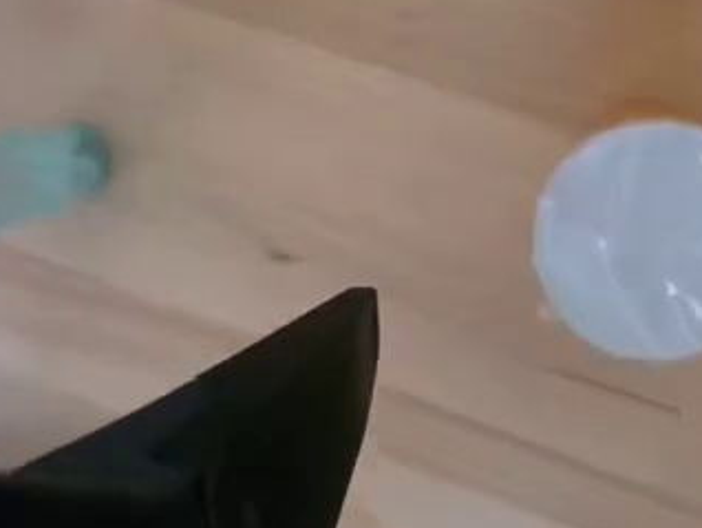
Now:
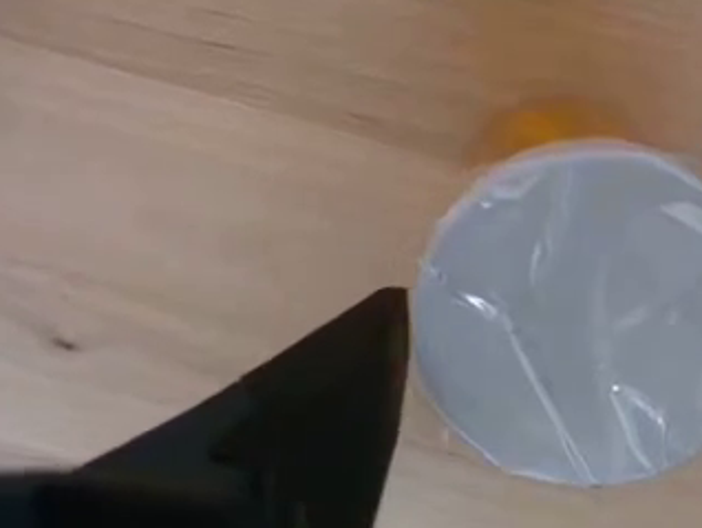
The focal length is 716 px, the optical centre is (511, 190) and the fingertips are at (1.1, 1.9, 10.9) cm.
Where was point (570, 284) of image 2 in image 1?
[641, 219]
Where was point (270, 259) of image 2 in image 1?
[436, 202]
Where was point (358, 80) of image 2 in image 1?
[514, 70]
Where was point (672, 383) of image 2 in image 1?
out of view
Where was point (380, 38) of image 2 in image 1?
[534, 39]
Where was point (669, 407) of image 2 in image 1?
out of view
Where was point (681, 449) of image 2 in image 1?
out of view
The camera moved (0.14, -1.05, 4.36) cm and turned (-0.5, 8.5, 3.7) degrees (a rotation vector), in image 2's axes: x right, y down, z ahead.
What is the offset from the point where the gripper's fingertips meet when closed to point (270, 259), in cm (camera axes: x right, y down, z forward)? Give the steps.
Same point in image 1: (436, 202)
Lens distortion: small
With the camera's turn undone = (436, 202) rotated by (0.5, -8.5, -3.7) degrees = (327, 204)
Shift in x = 327 - 270 = 57 px
Pixels from centre = 327 - 511 = -184 px
Depth = (focal length · move right - pixels from centre · move ahead) / shift = (716 · 0.14 - (-184) · 4.36) / 57 = (100.24 - (-802.24)) / 57 = 902.48 / 57 = 15.8 cm
Right of the camera = (x - centre x) · depth / focal length = (270 - 511) · 15.8 / 716 = -5.3 cm
Down from the camera = (y - centre y) · depth / focal length = (259 - 190) · 15.8 / 716 = 1.5 cm
Offset = (right, down, depth) - fingertips = (-5.3, 1.5, 15.8) - (1.1, 1.9, 10.9) = (-6.4, -0.4, 4.9) cm
Would closing now pinch that exact spot? no
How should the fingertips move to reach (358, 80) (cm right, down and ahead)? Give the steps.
Same point in image 1: (514, 70)
Lens distortion: small
With the camera's turn undone = (514, 70) rotated by (0.5, -8.5, -3.7) degrees = (399, 66)
Shift in x = 399 - 358 = 41 px
Pixels from centre = 399 - 511 = -112 px
Depth = (focal length · move right - pixels from centre · move ahead) / shift = (716 · 0.14 - (-112) · 4.36) / 41 = (100.24 - (-488.32)) / 41 = 588.56 / 41 = 14.4 cm
Right of the camera = (x - centre x) · depth / focal length = (358 - 511) · 14.4 / 716 = -3.1 cm
Down from the camera = (y - centre y) · depth / focal length = (80 - 190) · 14.4 / 716 = -2.2 cm
Offset = (right, down, depth) - fingertips = (-3.1, -2.2, 14.4) - (1.1, 1.9, 10.9) = (-4.2, -4.1, 3.5) cm
Would closing now pinch that exact spot? no
